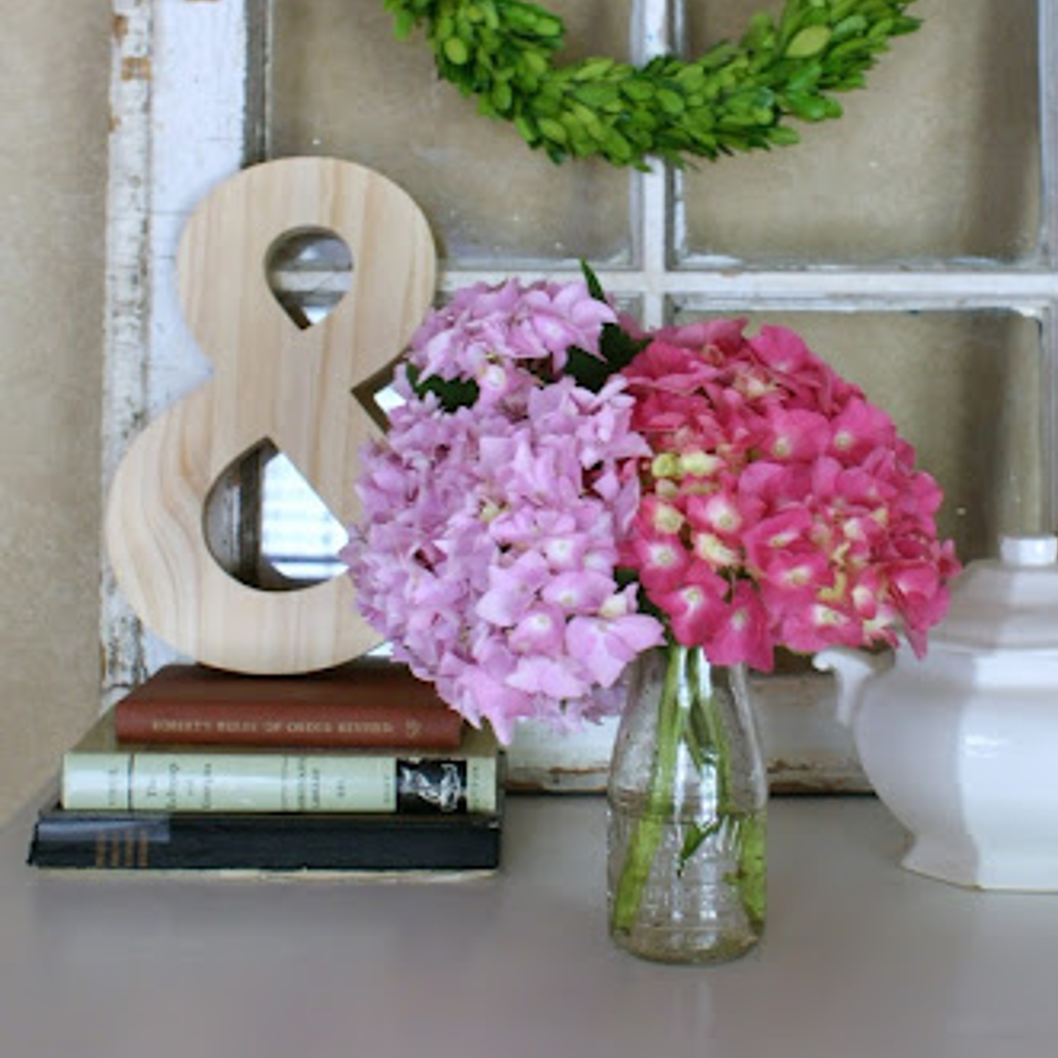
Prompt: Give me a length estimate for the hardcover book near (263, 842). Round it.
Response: 23 cm.

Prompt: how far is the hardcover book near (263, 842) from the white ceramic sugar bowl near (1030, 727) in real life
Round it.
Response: 38 cm.

